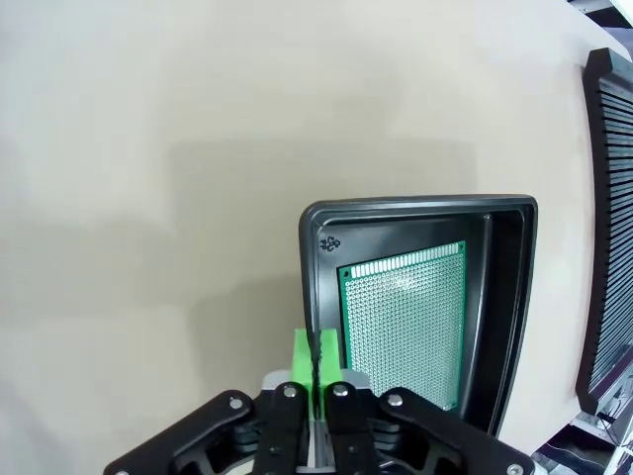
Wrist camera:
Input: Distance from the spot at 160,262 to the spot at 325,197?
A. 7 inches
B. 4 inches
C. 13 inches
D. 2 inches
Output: B.
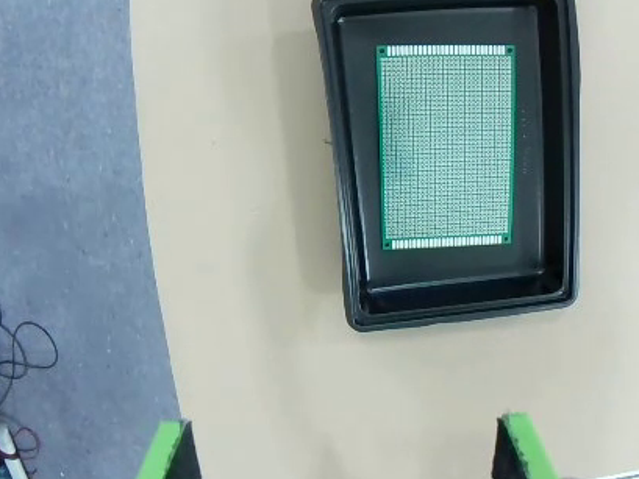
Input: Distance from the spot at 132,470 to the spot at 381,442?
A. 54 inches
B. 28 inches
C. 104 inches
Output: A.
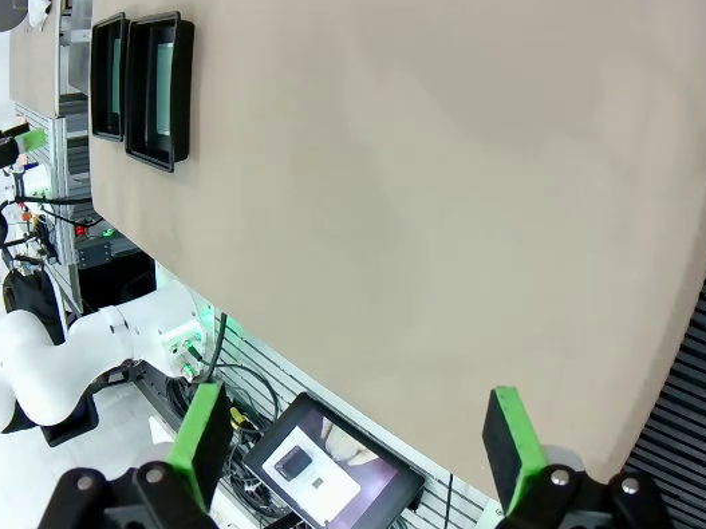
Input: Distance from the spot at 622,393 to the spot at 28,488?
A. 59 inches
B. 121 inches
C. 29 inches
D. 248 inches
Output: B.
